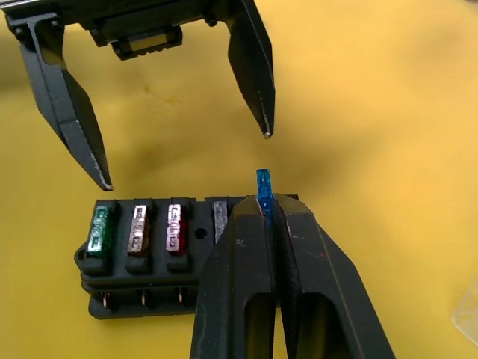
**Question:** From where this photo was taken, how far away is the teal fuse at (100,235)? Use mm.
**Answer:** 116 mm

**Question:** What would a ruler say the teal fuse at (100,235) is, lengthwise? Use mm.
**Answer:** 21 mm

